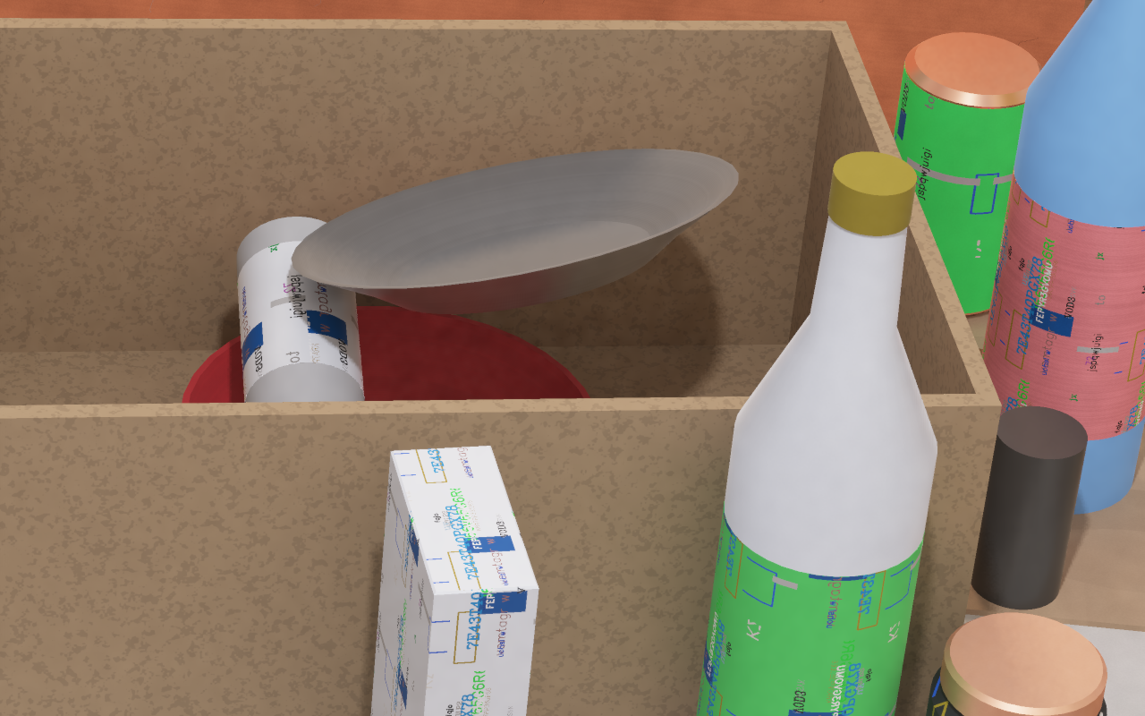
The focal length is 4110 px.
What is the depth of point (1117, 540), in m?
1.804
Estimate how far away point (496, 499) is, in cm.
148.0
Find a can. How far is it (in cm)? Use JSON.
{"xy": [964, 148], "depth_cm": 188.7}
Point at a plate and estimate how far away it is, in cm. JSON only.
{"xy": [517, 230], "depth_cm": 177.0}
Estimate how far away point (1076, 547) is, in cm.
179.7
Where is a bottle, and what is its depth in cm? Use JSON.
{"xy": [827, 484], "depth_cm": 149.4}
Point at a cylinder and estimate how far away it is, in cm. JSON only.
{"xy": [1029, 507], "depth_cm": 172.6}
